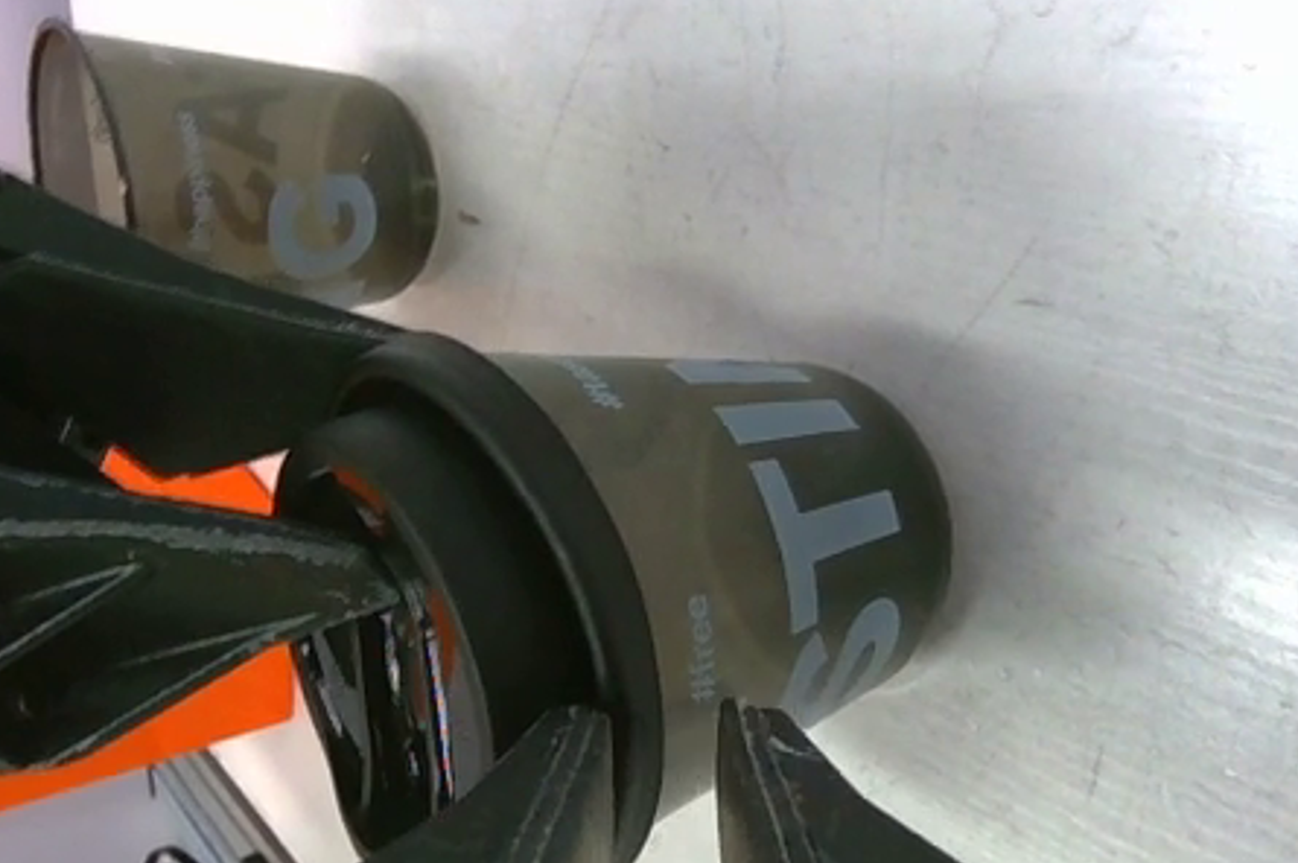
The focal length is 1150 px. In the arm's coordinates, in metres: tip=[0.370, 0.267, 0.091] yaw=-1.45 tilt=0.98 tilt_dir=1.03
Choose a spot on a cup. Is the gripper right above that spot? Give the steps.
Cup: pixel (284, 176)
Spot straight below the gripper: (648, 682)
Offset right in the picture ≈ -0.196 m
Offset up in the picture ≈ 0.057 m
Picture right, in the arm's axes = (cos(yaw), sin(yaw)) = (cos(-1.45), sin(-1.45)) = (0.121, -0.993)
Picture up, in the arm's axes = (-sin(yaw), cos(yaw)) = (0.993, 0.121)
Move = offset right * picture right + offset up * picture up = -0.196 * (0.121, -0.993) + 0.057 * (0.993, 0.121) = (0.033, 0.202) m
Target = tip + move = (0.370, 0.267) + (0.033, 0.202) = (0.403, 0.469) m
Distance to move = sqrt(0.033^2 + 0.202^2) = 0.205 m
Lined up (within 0.02 m)? 0.205 >= 0.02, so no
